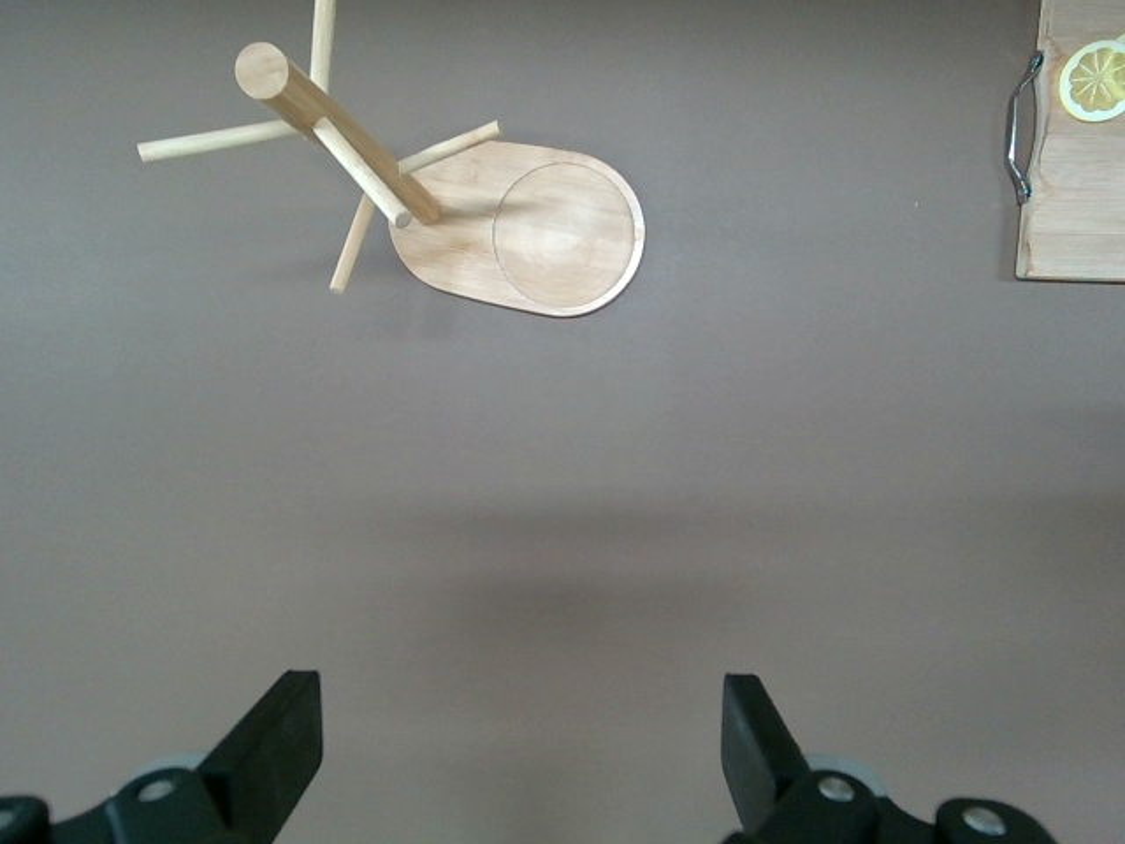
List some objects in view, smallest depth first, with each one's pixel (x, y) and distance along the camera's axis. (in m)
1. wooden serving tray: [1073, 218], 0.541 m
2. wooden serving tray: [544, 231], 0.571 m
3. wooden mug rack: [475, 215], 0.574 m

